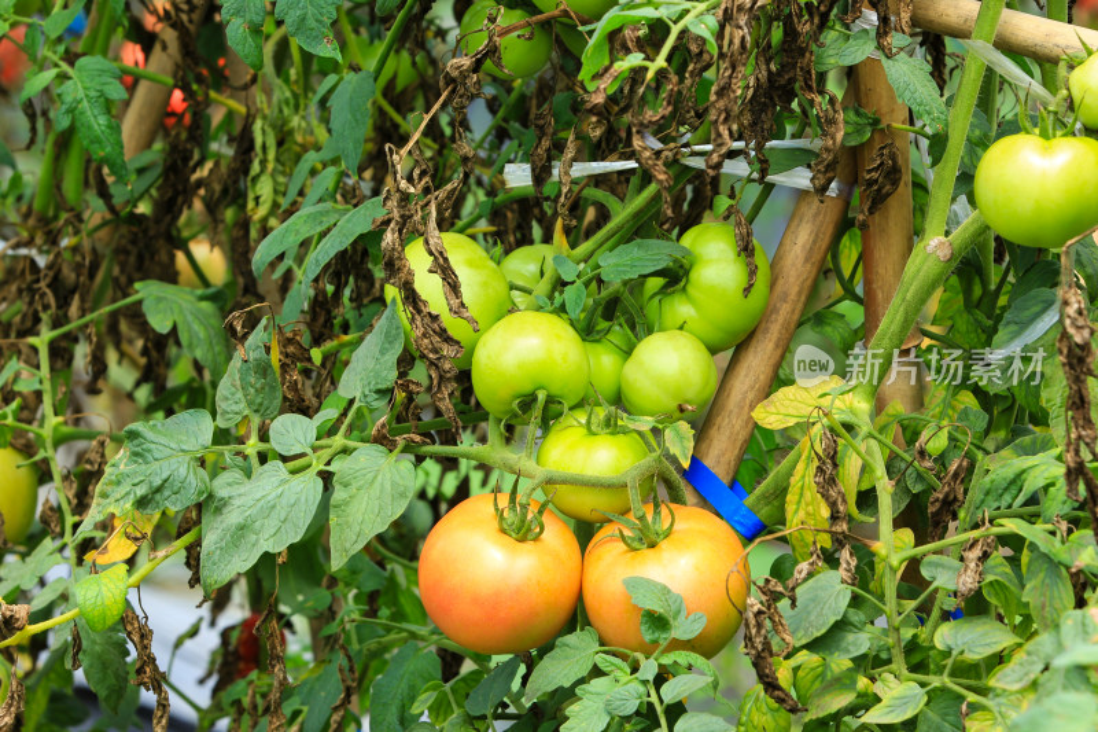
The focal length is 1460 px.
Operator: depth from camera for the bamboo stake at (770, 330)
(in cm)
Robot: approx. 75.4 cm
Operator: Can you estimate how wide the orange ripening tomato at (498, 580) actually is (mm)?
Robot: approx. 76 mm
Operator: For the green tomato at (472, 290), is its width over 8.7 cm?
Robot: no
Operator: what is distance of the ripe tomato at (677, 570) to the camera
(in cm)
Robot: approx. 67.0 cm
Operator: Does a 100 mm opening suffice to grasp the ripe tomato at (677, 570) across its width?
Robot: yes
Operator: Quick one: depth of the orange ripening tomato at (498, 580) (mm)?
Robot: approx. 676 mm
